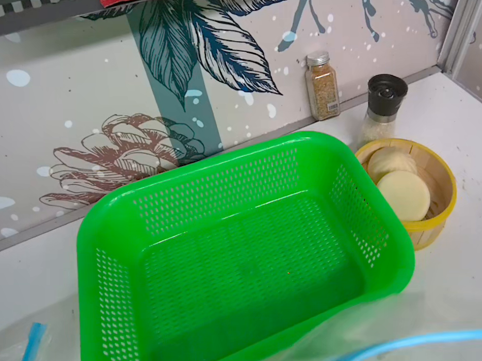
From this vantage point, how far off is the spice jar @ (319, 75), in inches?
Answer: The camera is separated from the spice jar @ (319, 75) by 25.7 in.
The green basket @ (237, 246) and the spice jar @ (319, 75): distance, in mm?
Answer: Straight-line distance, the green basket @ (237, 246) to the spice jar @ (319, 75): 337 mm.
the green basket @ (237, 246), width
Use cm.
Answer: The width across the green basket @ (237, 246) works out to 26.3 cm.
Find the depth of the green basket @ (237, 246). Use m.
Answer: From the viewpoint of this photo, the green basket @ (237, 246) is 0.524 m away.
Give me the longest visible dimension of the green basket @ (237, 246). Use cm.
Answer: Physically, the green basket @ (237, 246) is about 37.6 cm in length.
